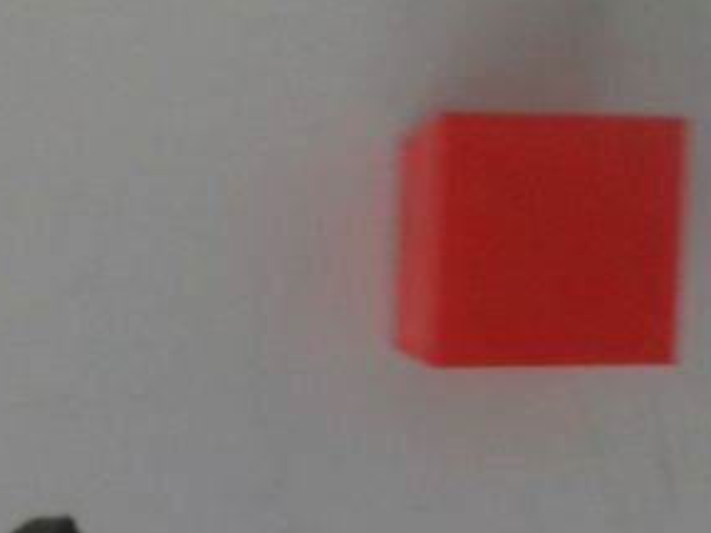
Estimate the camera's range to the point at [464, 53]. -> 0.263 meters.
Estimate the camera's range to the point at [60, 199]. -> 0.248 meters.
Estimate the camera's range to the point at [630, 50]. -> 0.268 meters.
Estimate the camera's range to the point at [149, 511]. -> 0.254 meters.
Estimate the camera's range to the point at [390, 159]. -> 0.261 meters.
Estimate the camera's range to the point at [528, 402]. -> 0.265 meters.
